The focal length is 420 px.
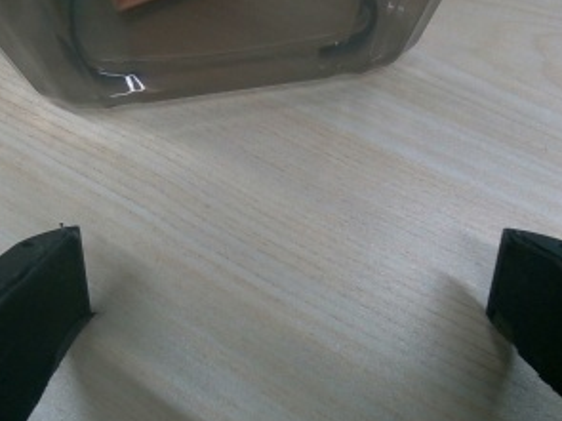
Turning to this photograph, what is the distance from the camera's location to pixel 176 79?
127 mm

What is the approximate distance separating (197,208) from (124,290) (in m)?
0.027

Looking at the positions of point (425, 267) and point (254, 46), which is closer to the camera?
point (425, 267)

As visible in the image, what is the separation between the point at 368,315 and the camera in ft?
0.323

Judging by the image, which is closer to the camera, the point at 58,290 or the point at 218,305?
the point at 58,290

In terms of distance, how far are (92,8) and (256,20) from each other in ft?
0.188

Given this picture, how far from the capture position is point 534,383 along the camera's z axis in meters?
0.094

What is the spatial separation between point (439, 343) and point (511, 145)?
0.064 metres

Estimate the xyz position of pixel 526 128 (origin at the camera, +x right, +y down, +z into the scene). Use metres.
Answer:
(0.072, -0.024, 0.127)

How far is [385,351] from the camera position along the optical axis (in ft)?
0.311

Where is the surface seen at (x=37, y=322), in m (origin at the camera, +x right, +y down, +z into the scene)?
(-0.038, 0.018, 0.062)

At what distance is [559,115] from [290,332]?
0.345 ft

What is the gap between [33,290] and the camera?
0.060 m

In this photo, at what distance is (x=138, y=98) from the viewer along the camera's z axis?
0.123 metres

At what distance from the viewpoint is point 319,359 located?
9.3 centimetres

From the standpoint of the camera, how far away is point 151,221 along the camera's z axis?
0.106 metres

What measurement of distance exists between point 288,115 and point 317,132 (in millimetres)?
10

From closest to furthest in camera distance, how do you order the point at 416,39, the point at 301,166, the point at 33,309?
1. the point at 33,309
2. the point at 301,166
3. the point at 416,39

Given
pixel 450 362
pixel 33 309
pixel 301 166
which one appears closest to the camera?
pixel 33 309

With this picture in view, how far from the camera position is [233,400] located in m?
0.088

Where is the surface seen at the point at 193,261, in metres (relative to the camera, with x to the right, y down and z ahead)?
(-0.022, 0.013, 0.102)

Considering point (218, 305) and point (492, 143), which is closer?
point (218, 305)

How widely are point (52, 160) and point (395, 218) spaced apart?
0.096 metres
